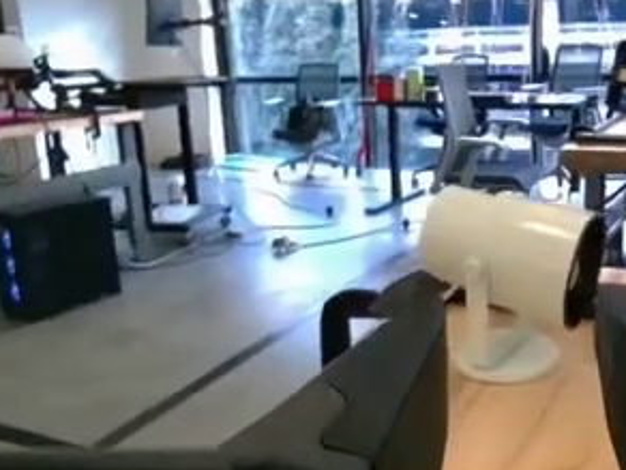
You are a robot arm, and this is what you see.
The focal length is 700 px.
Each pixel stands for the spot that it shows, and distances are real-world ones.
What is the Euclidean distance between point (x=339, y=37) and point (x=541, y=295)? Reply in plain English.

They're about 4.80 meters apart.

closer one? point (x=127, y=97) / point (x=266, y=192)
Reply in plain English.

Point (x=127, y=97) is nearer the lens.

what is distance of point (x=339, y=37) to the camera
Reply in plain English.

It's about 5.13 meters away.

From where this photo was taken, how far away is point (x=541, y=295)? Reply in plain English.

About 0.57 meters.

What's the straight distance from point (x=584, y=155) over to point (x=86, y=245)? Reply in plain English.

2.36 meters or so.

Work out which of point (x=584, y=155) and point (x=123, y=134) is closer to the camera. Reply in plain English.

That would be point (x=584, y=155).

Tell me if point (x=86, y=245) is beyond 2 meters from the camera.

Yes.

